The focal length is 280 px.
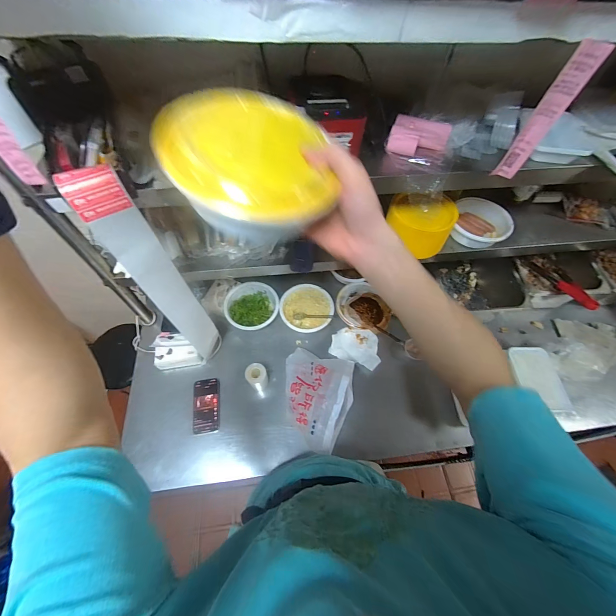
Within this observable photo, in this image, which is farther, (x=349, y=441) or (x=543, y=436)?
(x=349, y=441)

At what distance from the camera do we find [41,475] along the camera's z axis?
0.234 metres

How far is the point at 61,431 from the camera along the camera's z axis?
0.251 metres

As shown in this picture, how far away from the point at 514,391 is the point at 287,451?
0.614 metres

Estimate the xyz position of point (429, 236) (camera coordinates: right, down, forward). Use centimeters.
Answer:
(32.1, -18.8, 74.2)

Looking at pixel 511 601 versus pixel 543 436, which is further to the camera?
pixel 543 436

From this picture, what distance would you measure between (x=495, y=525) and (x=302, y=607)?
17.4 centimetres

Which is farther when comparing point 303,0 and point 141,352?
point 141,352

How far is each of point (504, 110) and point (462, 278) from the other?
1.795 feet

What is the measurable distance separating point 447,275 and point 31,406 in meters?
1.132

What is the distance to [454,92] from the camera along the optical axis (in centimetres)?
67.2

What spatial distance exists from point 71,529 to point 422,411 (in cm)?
95.5

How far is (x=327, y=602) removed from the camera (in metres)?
0.211

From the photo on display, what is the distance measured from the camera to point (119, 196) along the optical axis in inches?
18.28

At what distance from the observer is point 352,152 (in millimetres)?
516

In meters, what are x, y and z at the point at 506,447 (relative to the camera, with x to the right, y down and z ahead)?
(0.200, 0.141, 0.284)

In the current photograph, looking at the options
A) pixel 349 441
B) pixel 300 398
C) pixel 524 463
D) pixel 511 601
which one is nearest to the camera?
pixel 511 601

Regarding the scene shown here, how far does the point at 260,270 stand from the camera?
766mm

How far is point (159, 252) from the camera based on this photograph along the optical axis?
1.861 feet

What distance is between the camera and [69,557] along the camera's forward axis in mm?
204

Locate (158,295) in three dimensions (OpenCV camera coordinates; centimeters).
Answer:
(-33.3, -2.7, 62.8)

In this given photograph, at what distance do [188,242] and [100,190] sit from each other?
1.020 feet

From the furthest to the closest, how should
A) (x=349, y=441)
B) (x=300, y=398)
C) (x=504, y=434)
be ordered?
(x=349, y=441) → (x=300, y=398) → (x=504, y=434)
